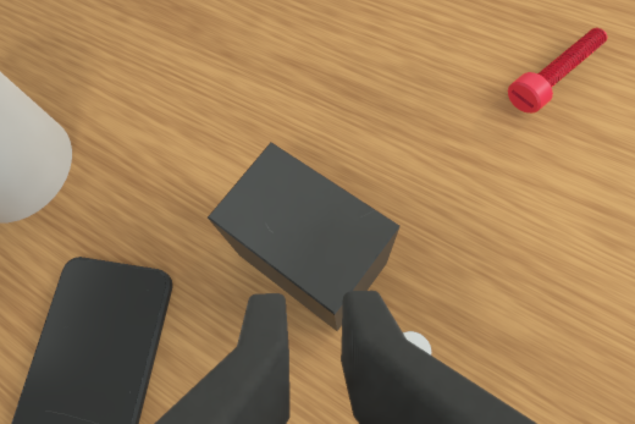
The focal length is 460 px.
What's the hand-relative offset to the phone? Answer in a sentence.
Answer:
The end effector reaches the phone with its fingertips after moving 11.1cm left, 10.0cm down and 12.2cm forward.
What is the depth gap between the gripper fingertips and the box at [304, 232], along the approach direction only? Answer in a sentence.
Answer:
Only counting the approach direction, the box is forward of the fingertip plane by 8.8cm.
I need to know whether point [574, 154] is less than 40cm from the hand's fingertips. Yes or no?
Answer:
yes
